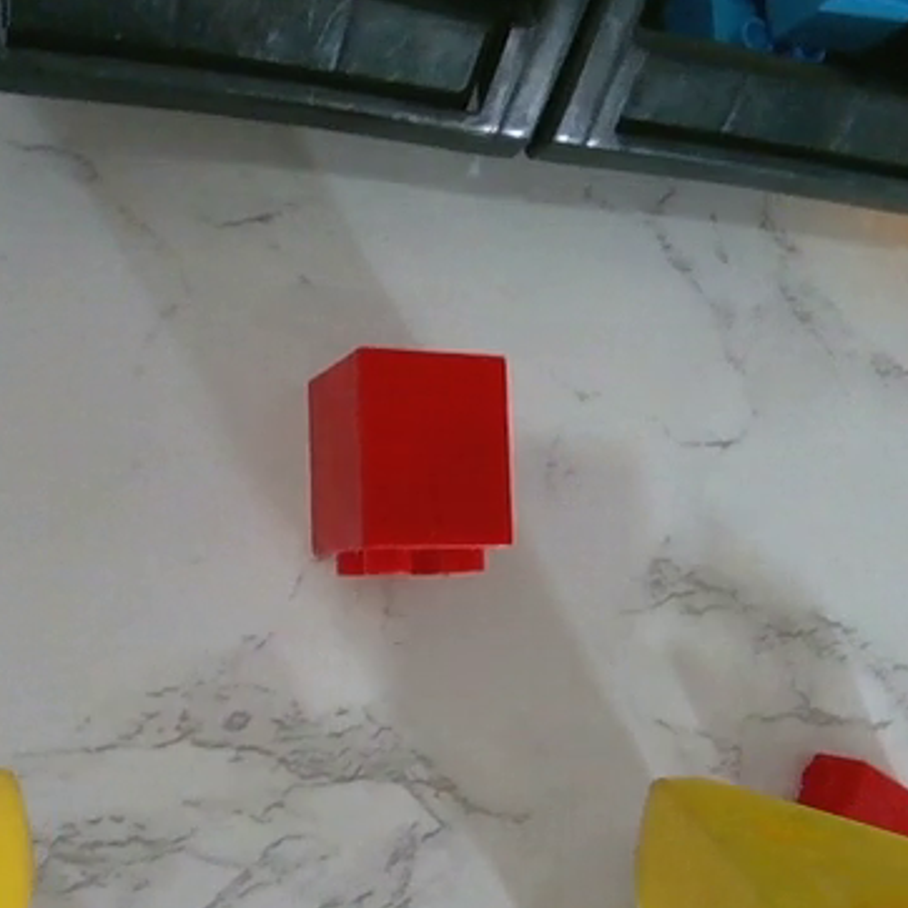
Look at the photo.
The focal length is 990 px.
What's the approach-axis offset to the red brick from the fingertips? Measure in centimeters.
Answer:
10.1
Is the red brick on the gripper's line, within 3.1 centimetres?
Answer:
Yes.
